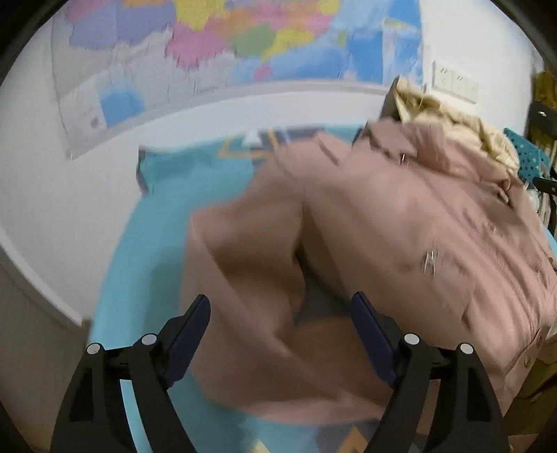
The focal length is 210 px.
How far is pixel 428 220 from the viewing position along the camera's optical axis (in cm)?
24.6

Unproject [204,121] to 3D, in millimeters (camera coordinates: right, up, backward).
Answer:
(-150, 245, -376)

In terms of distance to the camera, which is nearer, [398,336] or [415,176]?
[398,336]

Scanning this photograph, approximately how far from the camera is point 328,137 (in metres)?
0.361

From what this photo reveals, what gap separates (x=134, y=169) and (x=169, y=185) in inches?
4.36

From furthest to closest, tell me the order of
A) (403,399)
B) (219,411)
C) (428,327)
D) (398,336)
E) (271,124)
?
1. (271,124)
2. (428,327)
3. (219,411)
4. (398,336)
5. (403,399)

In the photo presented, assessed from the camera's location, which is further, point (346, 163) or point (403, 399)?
point (346, 163)

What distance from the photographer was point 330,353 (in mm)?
165

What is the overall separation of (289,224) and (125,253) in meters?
0.252

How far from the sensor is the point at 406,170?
1.076 ft

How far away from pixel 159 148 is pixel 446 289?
0.554 metres

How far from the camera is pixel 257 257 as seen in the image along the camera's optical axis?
0.649 feet

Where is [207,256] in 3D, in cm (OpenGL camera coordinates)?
(-5.9, -1.4, -17.7)

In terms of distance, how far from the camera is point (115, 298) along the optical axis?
0.705ft

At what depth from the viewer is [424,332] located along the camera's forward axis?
0.157 meters

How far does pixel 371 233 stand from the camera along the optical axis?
222 mm

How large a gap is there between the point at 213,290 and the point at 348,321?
0.126 metres
